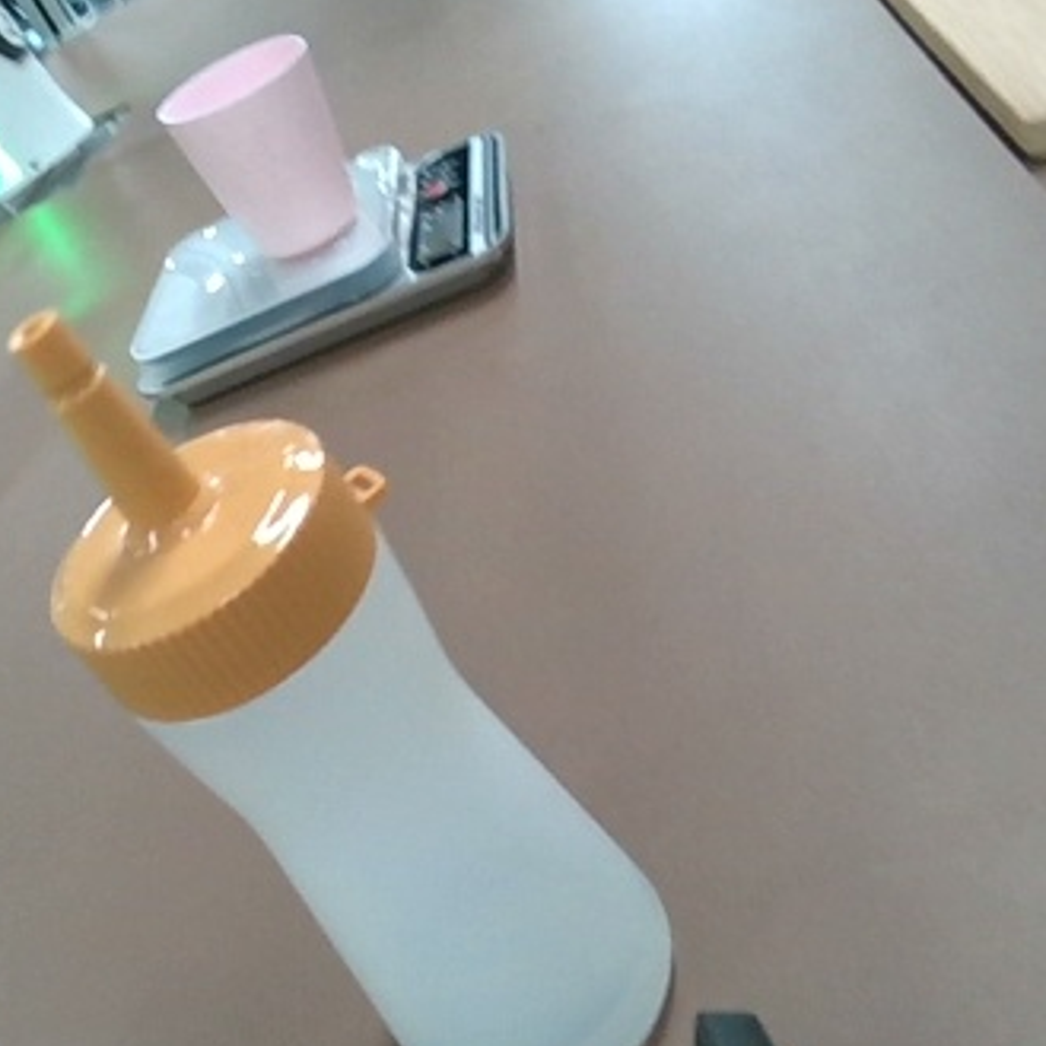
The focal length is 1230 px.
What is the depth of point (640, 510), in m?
0.409
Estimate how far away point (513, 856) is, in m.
0.235
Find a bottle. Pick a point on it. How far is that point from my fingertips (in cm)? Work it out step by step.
Where the fingertips would meet: pixel (343, 1035), depth ~ 16.4 cm
Bottle: pixel (370, 774), depth ~ 20.8 cm
Forward = object depth - fingertip depth = 20.8 - 16.4 = 4.4 cm
Right of the fingertips ~ 0.2 cm
Down from the fingertips ~ -2.8 cm
Distance = sqrt(forward**2 + right**2 + down**2) = sqrt(4.4**2 + 0.2**2 + (-2.8)**2) = 5.2 cm
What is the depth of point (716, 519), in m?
0.389
